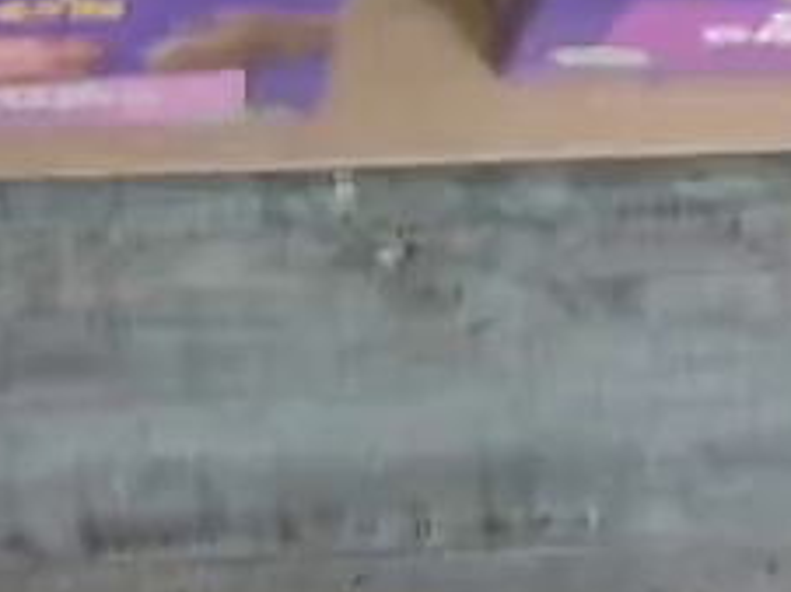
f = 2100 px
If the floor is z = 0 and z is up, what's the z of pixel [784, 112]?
Pixel [784, 112] is 6.9 cm above the floor.
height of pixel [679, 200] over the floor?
Pixel [679, 200] is 0.0 cm above the floor.
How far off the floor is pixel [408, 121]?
Measured up from the floor, pixel [408, 121] is at 7.0 cm.
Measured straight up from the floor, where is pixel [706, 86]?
Relative to the floor, the height of pixel [706, 86] is 7.4 cm.
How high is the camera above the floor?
The lens's height over the floor is 52.6 cm.
